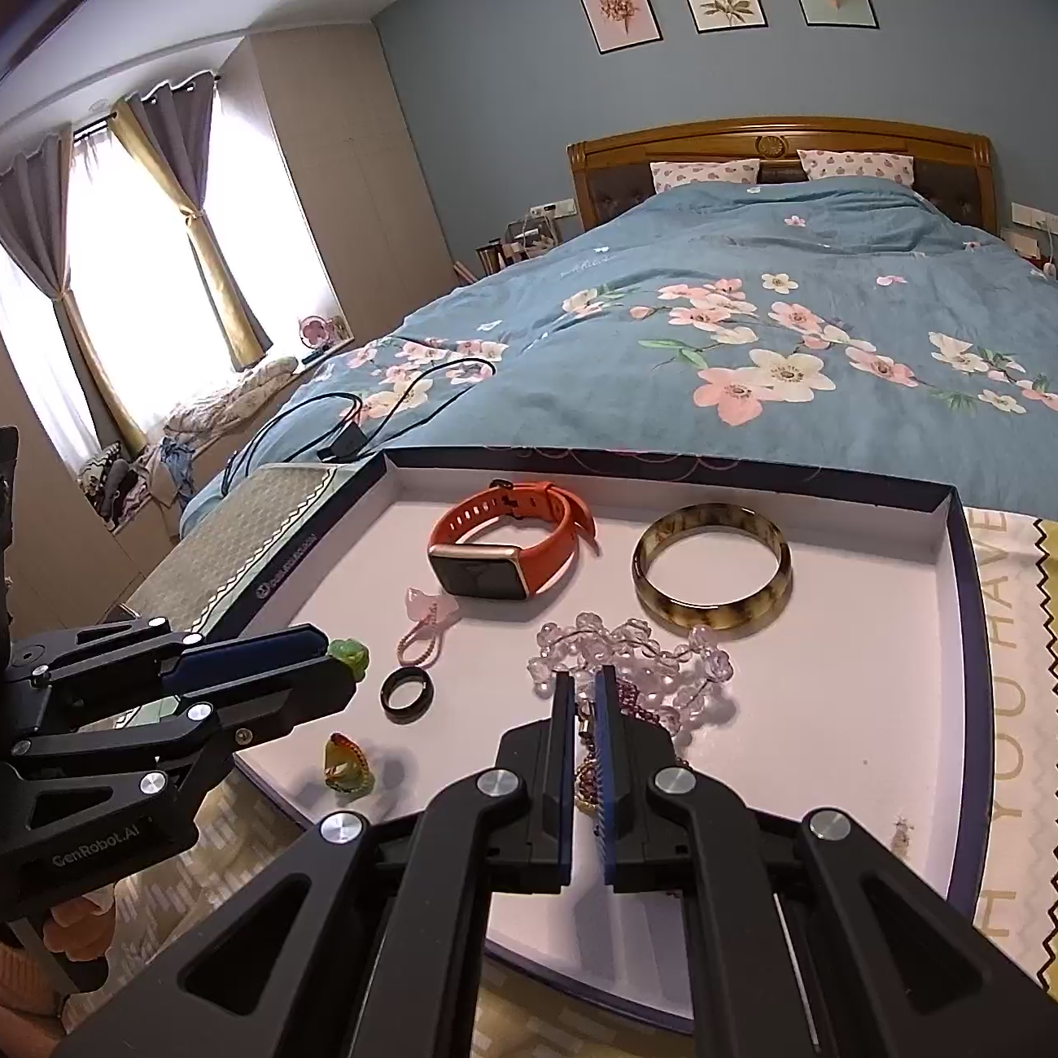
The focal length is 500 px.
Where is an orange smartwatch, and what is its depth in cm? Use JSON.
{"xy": [484, 570], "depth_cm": 19.5}
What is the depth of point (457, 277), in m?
2.519
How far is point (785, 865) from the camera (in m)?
0.064
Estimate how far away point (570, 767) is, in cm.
8.6
